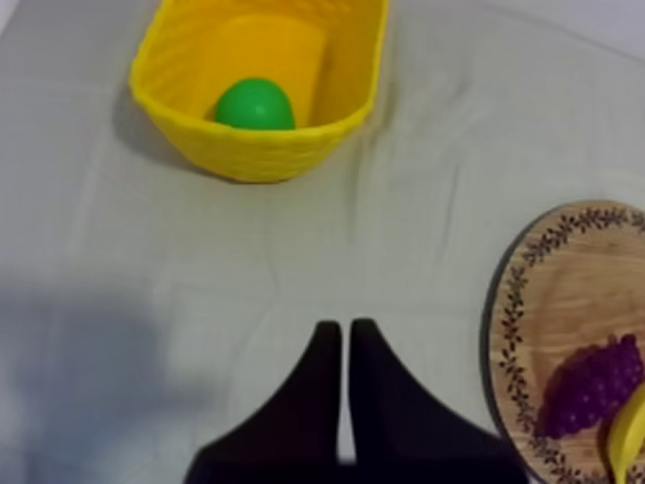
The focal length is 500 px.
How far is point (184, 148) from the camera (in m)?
0.40
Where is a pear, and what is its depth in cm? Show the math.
Location: (255, 107)
Edges: (215, 103), (290, 103)
Size in the image = 290 - 215 = 75 px
True size ≈ 6.7 cm
Distance = focal length * true size / size in the image = 500 * 6.7 / 75 = 44.7 cm
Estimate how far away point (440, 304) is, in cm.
45.3
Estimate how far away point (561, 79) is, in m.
0.56
